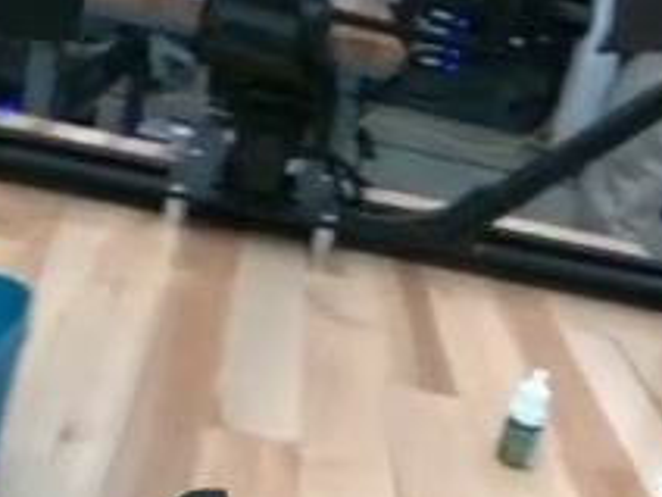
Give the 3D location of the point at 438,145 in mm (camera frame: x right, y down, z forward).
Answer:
(388, -359, 3670)

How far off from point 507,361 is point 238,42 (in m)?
0.272

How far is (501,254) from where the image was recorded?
2.499 feet

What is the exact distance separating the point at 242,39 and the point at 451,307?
0.735ft

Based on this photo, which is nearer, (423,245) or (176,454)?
(176,454)

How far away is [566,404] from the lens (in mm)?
573

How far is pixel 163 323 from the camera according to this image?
1.841 ft

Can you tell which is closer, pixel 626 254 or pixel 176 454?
pixel 176 454

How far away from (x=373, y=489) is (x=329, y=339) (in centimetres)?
15.7

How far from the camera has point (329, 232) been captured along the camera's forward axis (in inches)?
28.81

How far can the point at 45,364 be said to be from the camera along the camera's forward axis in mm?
490

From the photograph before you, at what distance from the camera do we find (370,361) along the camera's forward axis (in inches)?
22.55

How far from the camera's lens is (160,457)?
0.434 meters

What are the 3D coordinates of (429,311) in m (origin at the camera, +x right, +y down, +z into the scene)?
(0.065, 0.042, 0.668)

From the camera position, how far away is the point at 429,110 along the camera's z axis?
3.883m

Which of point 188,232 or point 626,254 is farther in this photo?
point 626,254

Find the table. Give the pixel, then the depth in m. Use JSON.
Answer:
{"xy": [376, 479], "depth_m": 0.453}

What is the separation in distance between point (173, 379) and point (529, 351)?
245 millimetres
